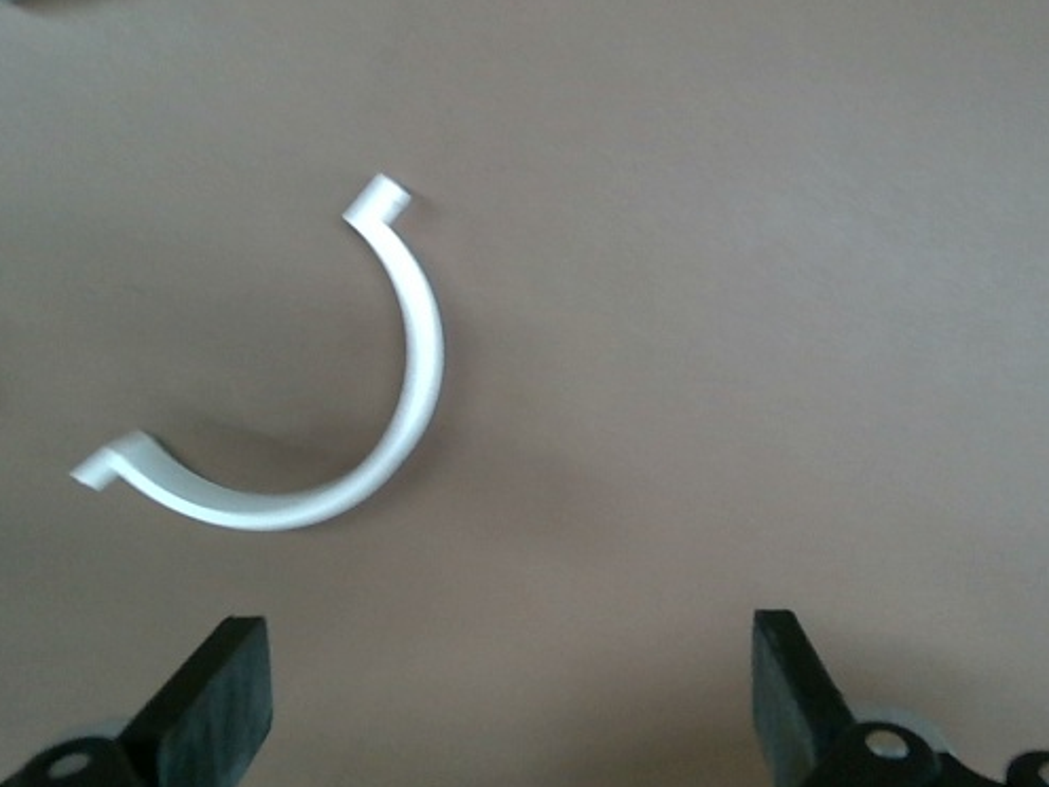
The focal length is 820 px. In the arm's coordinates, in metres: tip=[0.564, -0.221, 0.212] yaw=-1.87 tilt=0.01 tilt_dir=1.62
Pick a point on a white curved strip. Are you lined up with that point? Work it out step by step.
White curved strip: at (134, 460)
Going straight down, the gripper lands at: (548, 413)
Gap right in the picture ≈ -0.185 m
Gap up in the picture ≈ -0.014 m
Picture right, in the arm's axes = (cos(yaw), sin(yaw)) = (cos(-1.87), sin(-1.87)) = (-0.295, -0.956)
Picture up, in the arm's axes = (-sin(yaw), cos(yaw)) = (0.956, -0.295)
Move = gap right × picture right + gap up × picture up = -0.185 × (-0.295, -0.956) + (-0.014) × (0.956, -0.295) = (0.041, 0.181) m
New position = tip + move = (0.564, -0.221) + (0.041, 0.181) = (0.605, -0.040) m
Length of the move = √(0.041² + 0.181²) = 0.186 m
Lined up (within 0.02 m)? 0.186 ≥ 0.02, so no
